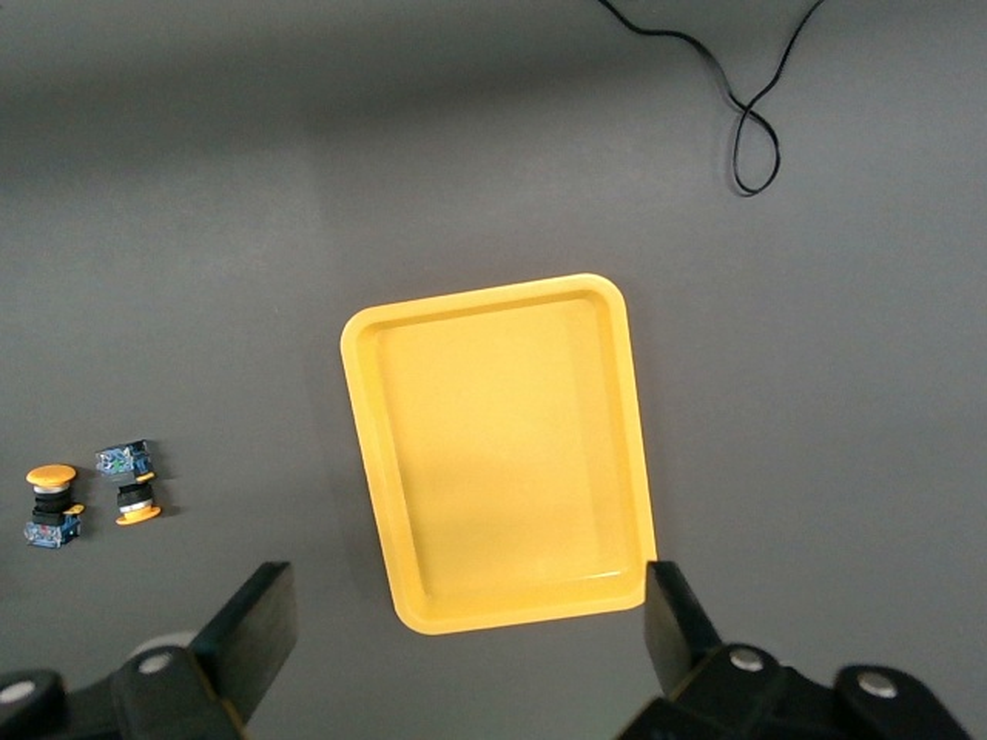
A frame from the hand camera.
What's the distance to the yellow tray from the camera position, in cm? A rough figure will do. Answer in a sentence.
It's 59 centimeters away.
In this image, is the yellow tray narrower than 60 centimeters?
Yes
